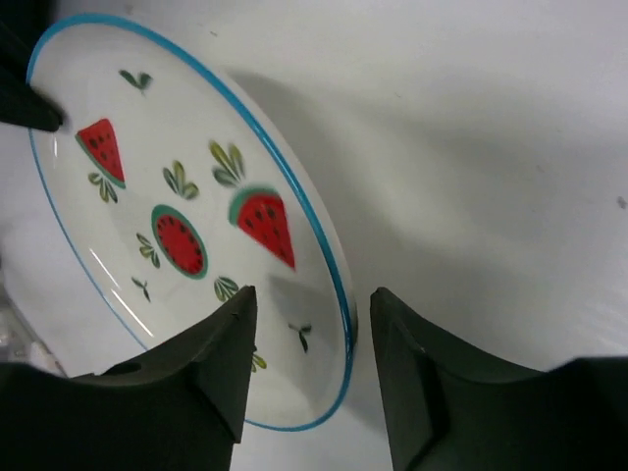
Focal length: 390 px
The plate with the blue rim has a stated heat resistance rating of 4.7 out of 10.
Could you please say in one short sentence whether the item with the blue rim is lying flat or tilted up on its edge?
It is tilted up on its edge.
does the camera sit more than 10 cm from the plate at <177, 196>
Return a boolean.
true
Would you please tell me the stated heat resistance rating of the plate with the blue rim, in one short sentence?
The plate's stated heat resistance rating is 4.7 out of 10.
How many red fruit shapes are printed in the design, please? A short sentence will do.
There are three red fruit shapes in the design.
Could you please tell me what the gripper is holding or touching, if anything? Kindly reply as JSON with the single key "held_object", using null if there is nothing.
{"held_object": "plate"}
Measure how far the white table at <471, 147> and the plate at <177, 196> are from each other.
About 13.1 cm apart.
